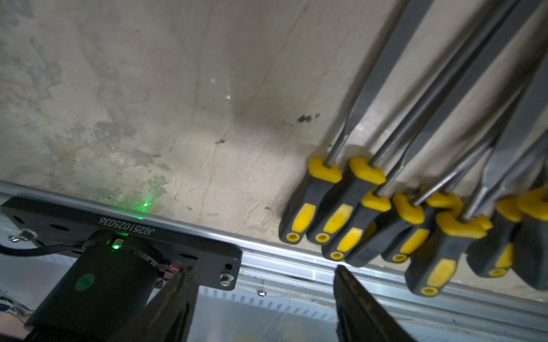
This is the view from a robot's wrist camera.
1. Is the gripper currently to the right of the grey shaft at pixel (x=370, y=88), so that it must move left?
No.
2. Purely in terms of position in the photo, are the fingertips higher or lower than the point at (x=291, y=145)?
Lower.
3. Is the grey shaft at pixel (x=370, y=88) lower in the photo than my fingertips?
No.
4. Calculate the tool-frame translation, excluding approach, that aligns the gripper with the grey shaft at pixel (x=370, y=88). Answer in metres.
right 0.042; up 0.079
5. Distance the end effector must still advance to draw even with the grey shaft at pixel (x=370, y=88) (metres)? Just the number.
0.021
